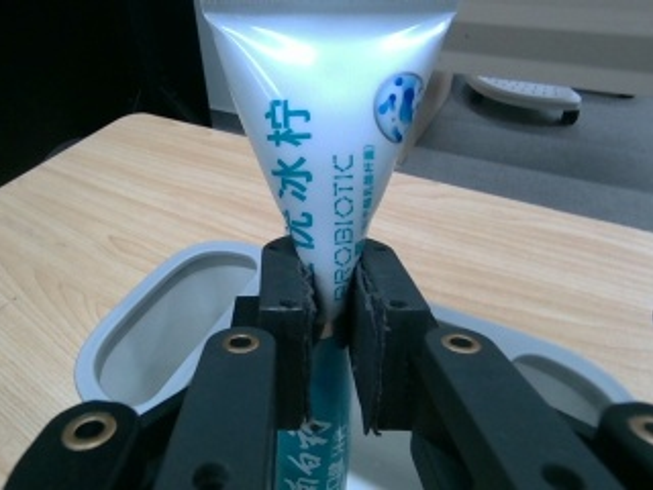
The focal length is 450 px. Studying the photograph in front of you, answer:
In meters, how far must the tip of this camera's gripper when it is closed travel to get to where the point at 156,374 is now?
0.090

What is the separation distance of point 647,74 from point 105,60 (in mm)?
1560

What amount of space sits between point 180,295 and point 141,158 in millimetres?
321

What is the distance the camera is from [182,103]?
56.33 inches

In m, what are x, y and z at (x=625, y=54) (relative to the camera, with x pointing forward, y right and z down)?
(1.058, 0.668, -0.429)

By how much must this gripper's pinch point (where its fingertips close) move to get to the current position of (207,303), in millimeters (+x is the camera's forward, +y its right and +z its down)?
(63, -46, 17)

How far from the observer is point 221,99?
1644mm

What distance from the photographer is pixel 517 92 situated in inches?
63.52

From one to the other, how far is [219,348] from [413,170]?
4.704 feet

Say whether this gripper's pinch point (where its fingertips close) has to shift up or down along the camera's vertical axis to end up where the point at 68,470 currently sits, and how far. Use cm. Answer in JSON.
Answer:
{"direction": "down", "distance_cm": 1.9}

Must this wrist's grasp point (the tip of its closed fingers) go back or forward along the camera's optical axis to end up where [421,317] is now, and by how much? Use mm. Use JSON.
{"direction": "back", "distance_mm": 36}

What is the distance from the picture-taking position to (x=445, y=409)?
0.063m

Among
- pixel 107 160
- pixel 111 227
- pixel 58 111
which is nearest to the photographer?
pixel 111 227

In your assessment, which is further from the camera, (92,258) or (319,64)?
(92,258)

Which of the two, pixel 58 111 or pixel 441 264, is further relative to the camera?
pixel 58 111

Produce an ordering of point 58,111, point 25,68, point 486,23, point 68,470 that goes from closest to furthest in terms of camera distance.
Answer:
1. point 68,470
2. point 486,23
3. point 25,68
4. point 58,111

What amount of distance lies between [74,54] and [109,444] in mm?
1682

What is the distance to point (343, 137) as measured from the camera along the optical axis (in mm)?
76

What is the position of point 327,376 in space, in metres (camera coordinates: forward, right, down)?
(0.097, 0.000, 0.029)

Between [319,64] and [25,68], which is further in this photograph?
[25,68]

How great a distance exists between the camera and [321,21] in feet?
0.229

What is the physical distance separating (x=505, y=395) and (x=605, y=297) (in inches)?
10.86

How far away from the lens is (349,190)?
82 mm

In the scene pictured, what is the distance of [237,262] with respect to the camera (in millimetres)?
167

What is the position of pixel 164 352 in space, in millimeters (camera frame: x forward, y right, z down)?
(165, -62, 41)

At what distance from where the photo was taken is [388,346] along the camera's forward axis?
77mm

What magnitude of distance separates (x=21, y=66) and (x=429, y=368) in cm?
162.1
